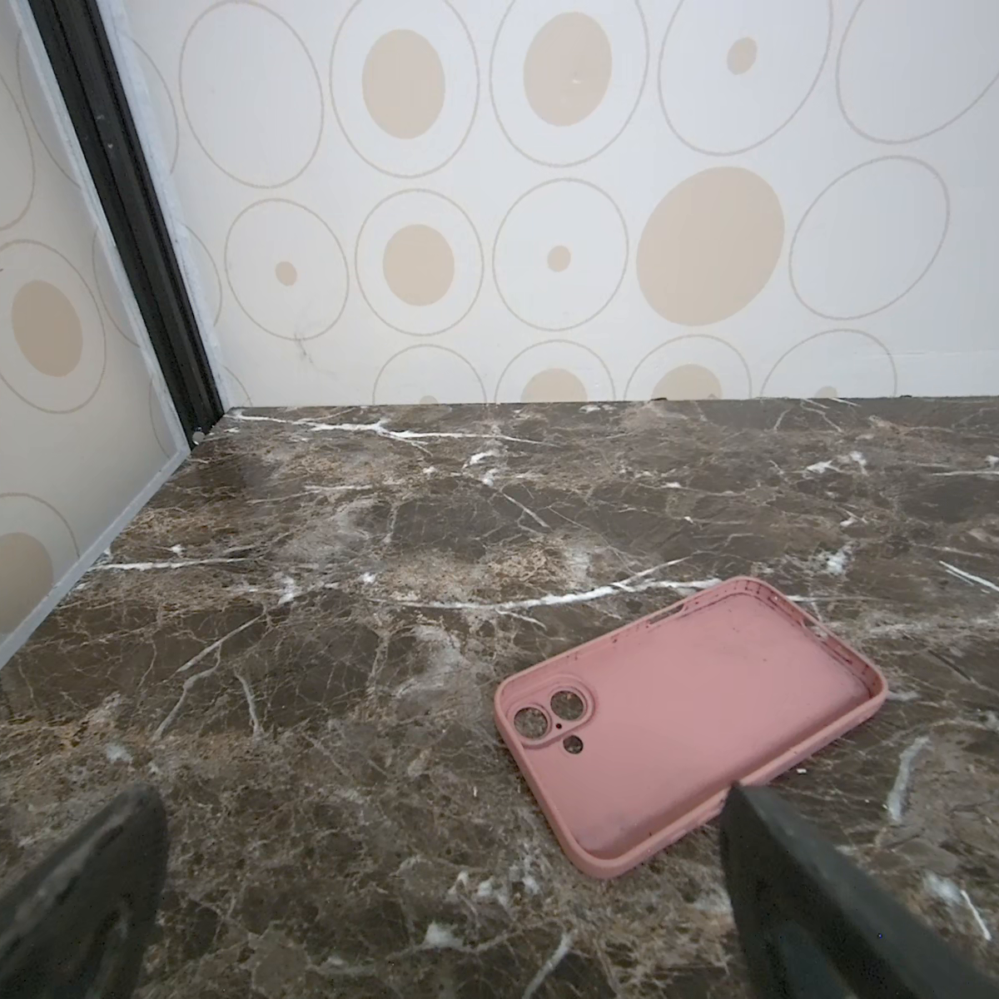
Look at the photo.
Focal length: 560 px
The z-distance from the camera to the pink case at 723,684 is 0.23 m.
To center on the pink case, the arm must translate right.
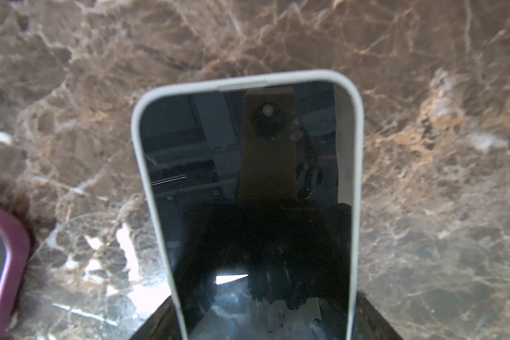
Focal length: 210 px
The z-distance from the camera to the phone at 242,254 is 0.08 m.
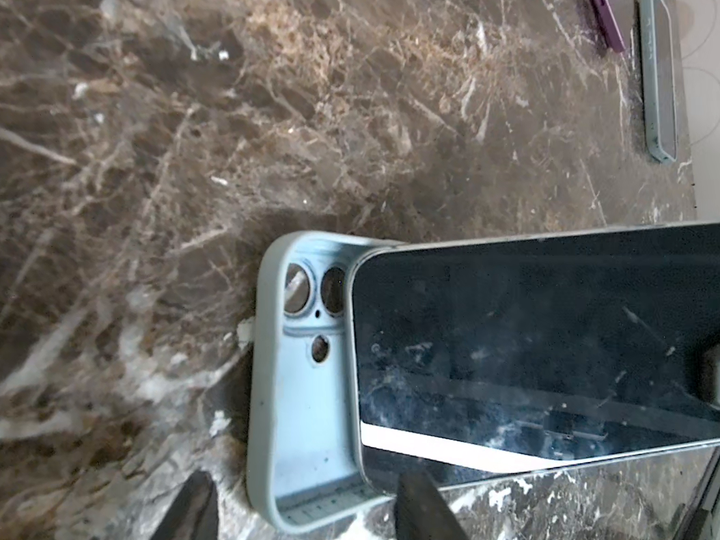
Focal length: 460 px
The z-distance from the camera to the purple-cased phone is 0.34 m.
